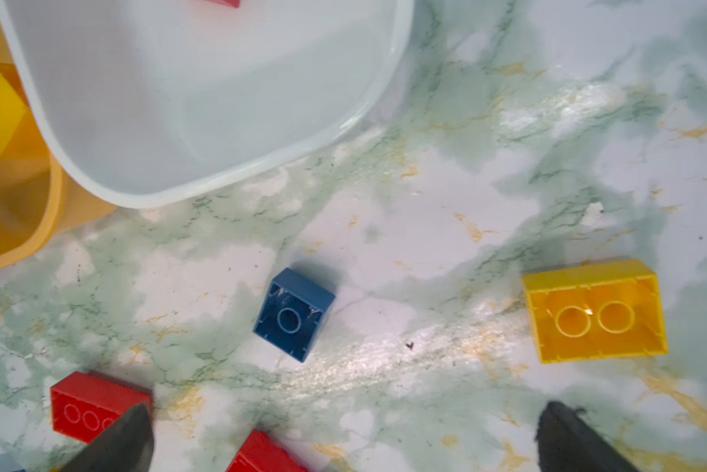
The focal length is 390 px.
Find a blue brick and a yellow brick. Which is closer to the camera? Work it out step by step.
Blue brick: pixel (294, 309), depth ~ 20.2 cm
Yellow brick: pixel (596, 304), depth ~ 16.3 cm
Compare the depths: 16.3 < 20.2
Closer to the camera: yellow brick
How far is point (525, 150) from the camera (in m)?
0.181
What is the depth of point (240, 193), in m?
0.224
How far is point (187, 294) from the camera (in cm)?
24.5
